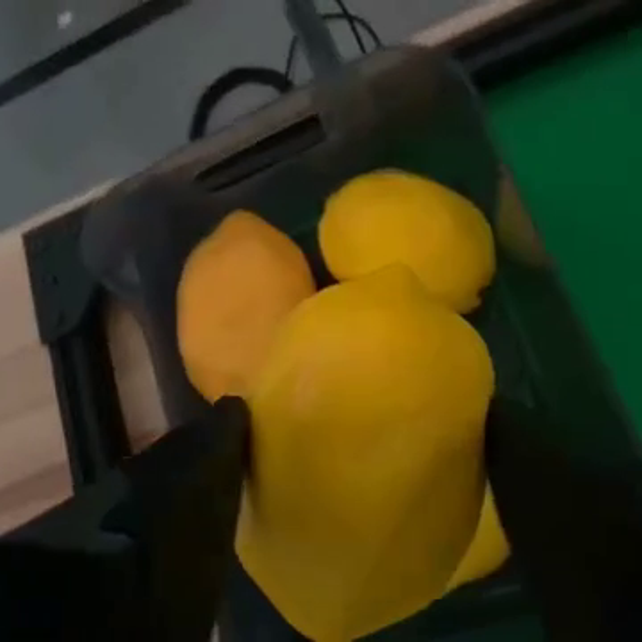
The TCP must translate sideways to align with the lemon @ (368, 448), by 0.2cm left.
